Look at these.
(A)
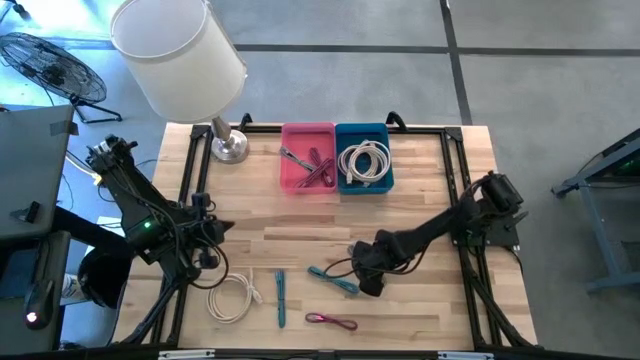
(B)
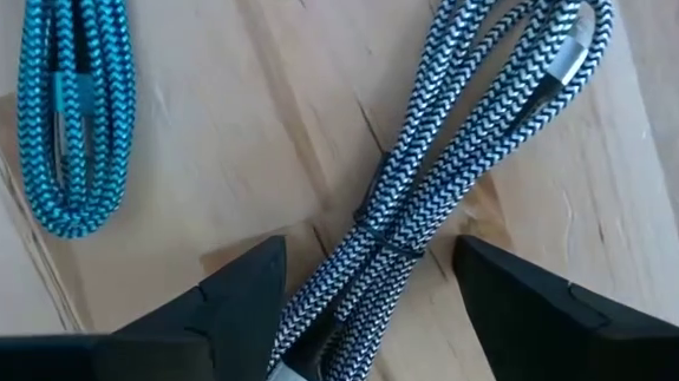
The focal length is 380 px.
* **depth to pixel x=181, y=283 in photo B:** 0.110 meters
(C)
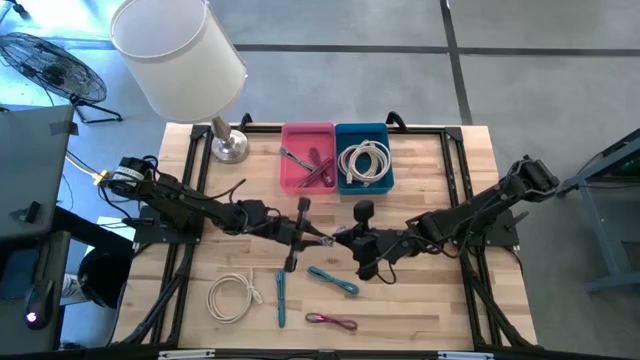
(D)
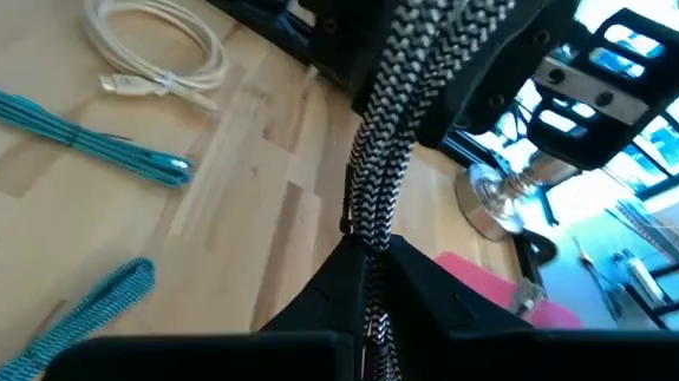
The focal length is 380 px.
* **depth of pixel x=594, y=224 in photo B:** 0.100 meters
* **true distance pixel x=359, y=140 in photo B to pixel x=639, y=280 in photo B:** 0.084 meters
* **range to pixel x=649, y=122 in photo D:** 0.142 meters
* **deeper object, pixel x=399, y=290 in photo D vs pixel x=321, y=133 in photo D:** pixel x=321, y=133 in photo D
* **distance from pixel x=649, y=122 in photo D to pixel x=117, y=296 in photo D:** 0.303 meters
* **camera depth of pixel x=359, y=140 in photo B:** 0.100 meters
